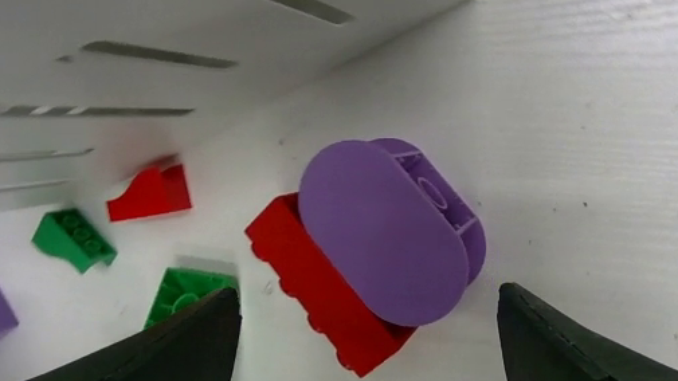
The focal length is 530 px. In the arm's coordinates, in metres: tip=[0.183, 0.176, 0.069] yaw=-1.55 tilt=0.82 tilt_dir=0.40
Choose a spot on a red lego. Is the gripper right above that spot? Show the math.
Red lego: pixel (364, 338)
Going straight down, the gripper lands at: (390, 283)
Gap right in the picture ≈ -0.009 m
Gap up in the picture ≈ -0.019 m
Picture right, in the arm's axes = (cos(yaw), sin(yaw)) = (cos(-1.55), sin(-1.55)) = (0.021, -1.000)
Picture up, in the arm's axes = (-sin(yaw), cos(yaw)) = (1.000, 0.021)
Move = gap right * picture right + gap up * picture up = -0.009 * (0.021, -1.000) + (-0.019) * (1.000, 0.021) = (-0.019, 0.009) m
Target = tip + move = (0.183, 0.176) + (-0.019, 0.009) = (0.164, 0.185) m
Length of the move = sqrt((-0.019)^2 + 0.009^2) = 0.021 m
Lined up (within 0.02 m)? 0.021 >= 0.02, so no
